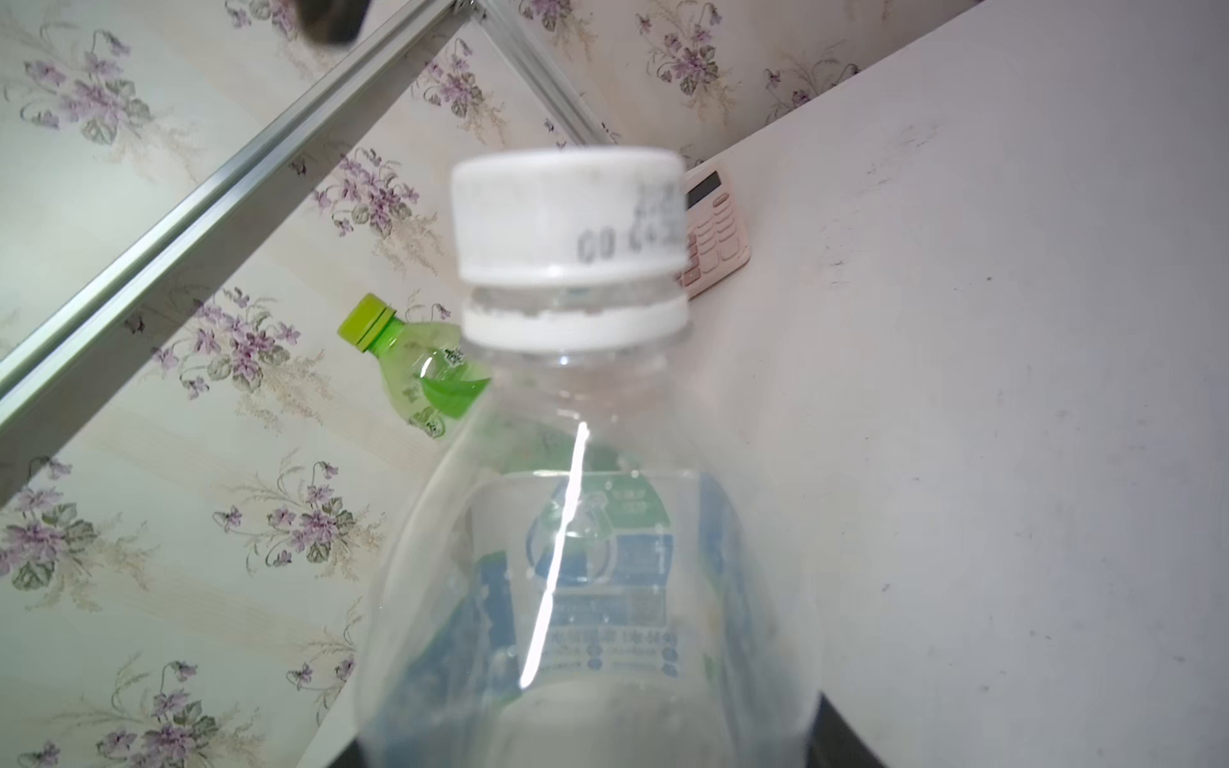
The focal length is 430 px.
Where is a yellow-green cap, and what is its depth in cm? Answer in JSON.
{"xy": [373, 313], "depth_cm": 25.2}
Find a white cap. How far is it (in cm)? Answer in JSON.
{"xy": [535, 228], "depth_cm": 5.8}
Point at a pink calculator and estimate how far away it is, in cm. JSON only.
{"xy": [719, 249], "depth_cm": 41.7}
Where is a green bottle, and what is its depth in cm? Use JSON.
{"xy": [433, 382], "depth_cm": 25.4}
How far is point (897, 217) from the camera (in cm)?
30.2
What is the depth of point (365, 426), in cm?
53.5
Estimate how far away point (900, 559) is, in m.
0.187
